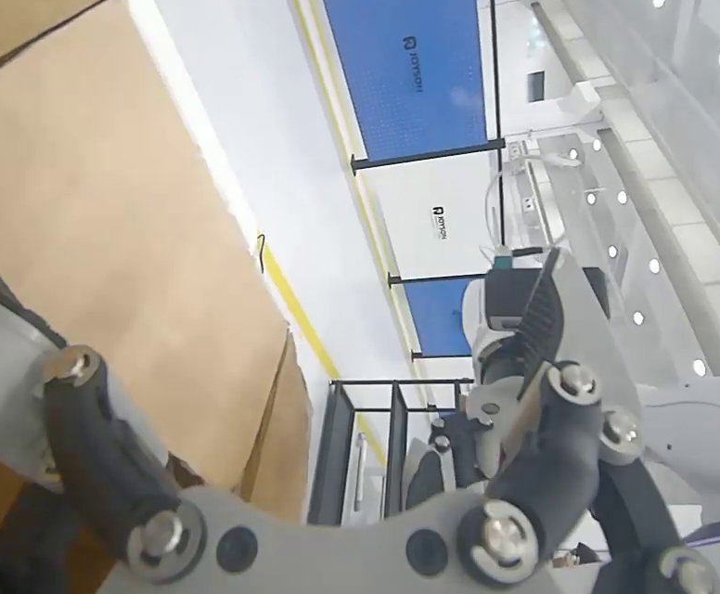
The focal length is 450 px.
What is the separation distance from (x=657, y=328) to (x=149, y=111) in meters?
6.263

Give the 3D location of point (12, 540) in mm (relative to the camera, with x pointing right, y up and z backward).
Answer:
(-63, -44, -79)

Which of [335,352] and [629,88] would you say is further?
[629,88]

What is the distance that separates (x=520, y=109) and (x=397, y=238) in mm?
3142

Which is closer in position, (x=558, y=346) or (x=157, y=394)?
(x=558, y=346)

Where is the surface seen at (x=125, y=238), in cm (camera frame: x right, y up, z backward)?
(-9.1, 2.2, -16.5)

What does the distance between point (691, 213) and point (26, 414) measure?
6862mm

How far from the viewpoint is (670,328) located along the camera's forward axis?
5246 millimetres

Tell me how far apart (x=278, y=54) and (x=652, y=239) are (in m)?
5.387

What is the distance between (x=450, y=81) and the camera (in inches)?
110.08

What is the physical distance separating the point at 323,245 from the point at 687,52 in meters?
5.312

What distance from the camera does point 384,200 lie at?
146.05 inches

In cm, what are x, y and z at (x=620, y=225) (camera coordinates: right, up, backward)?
(343.7, 94.2, -589.2)

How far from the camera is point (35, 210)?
0.125m

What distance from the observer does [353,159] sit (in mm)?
3429

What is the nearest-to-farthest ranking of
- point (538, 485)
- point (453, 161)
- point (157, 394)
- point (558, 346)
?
1. point (538, 485)
2. point (558, 346)
3. point (157, 394)
4. point (453, 161)

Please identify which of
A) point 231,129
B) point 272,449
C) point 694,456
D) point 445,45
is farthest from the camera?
point 445,45

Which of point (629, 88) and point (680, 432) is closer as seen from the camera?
point (680, 432)

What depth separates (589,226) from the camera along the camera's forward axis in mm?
5857

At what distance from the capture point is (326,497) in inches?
92.64

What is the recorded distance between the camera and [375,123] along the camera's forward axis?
313.3 cm

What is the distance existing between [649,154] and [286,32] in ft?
17.821

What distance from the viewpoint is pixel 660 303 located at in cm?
541.7
